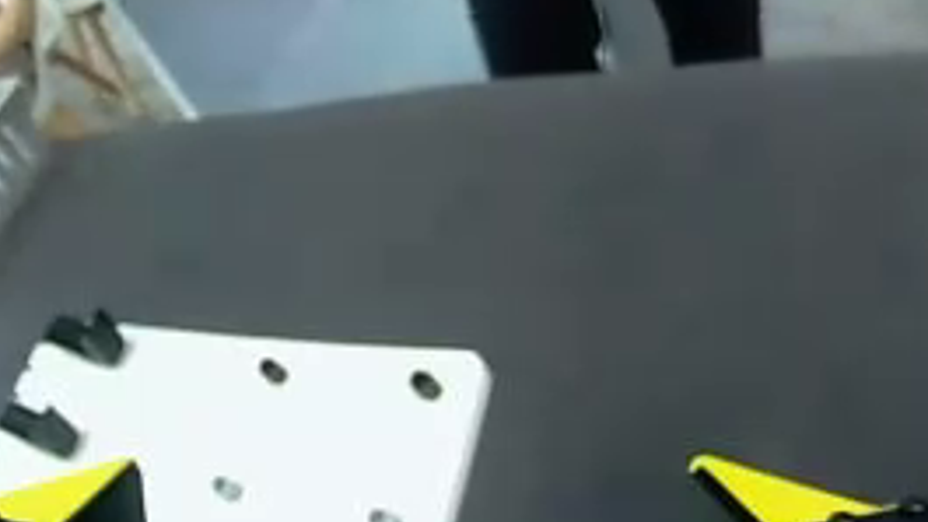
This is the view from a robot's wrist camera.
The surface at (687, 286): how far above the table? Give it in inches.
0.0 in
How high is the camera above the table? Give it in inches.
10.1 in
